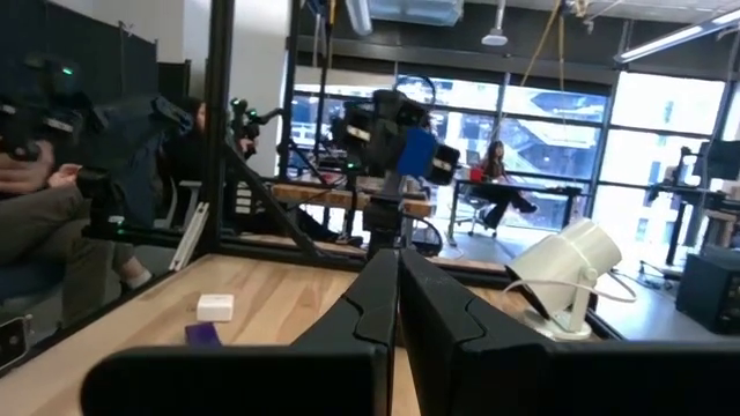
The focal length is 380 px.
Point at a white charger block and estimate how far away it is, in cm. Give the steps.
Position in the image: (214, 311)
Opposite edges: (197, 308), (232, 308)
Size in the image = 232 - 197 = 35 px
Real size: about 4.7 cm
Depth = focal length * real size / size in the image = 380 * 4.7 / 35 = 51.0 cm
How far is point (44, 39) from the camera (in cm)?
235.8
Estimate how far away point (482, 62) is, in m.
4.029
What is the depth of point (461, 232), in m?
4.024
